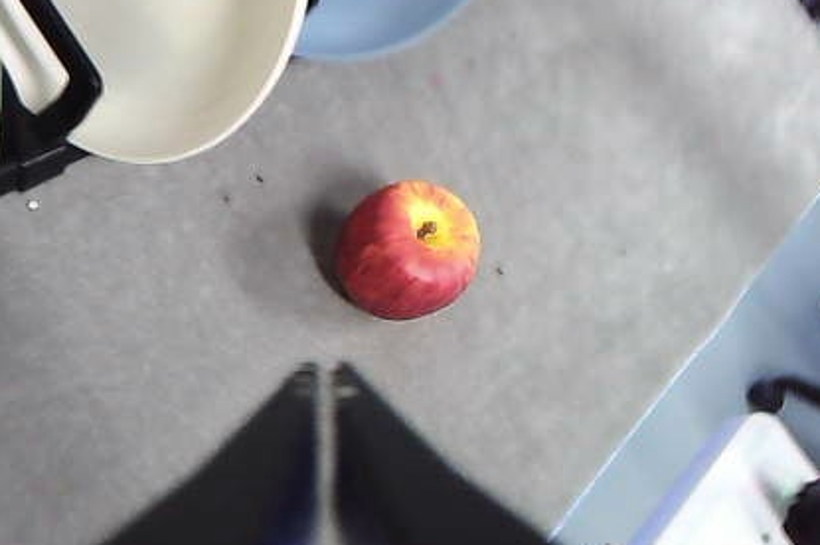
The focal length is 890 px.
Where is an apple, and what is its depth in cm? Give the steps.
Pixel: (410, 249)
Endpoints: (356, 303), (460, 199)
Size in pixels = √((460 - 356)² + (303 - 199)²) = 147 px
True size ≈ 7.6 cm
Distance from the camera = focal length · true size / size in pixels = 890 · 7.6 / 147 = 46.0 cm
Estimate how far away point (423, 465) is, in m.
0.098
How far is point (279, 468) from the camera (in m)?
0.096
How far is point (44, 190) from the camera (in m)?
0.427
